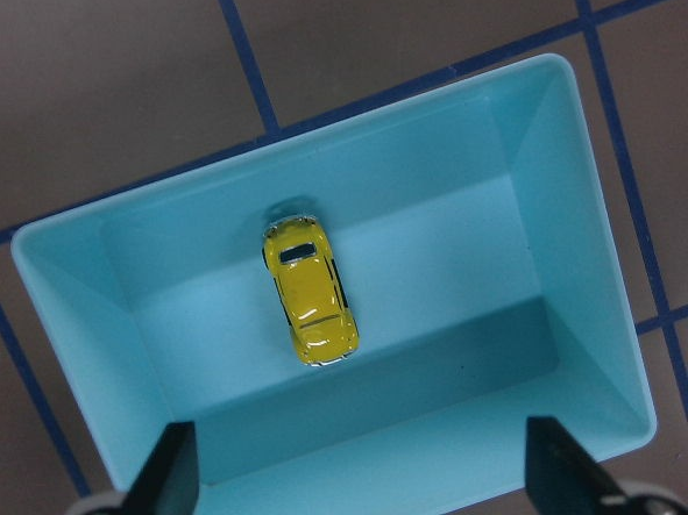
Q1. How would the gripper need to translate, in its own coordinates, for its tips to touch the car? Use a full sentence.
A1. From the current fingertip position, the car is reached by moving 2.6 centimeters to the left, 2.5 centimeters up and 21.1 centimeters forward.

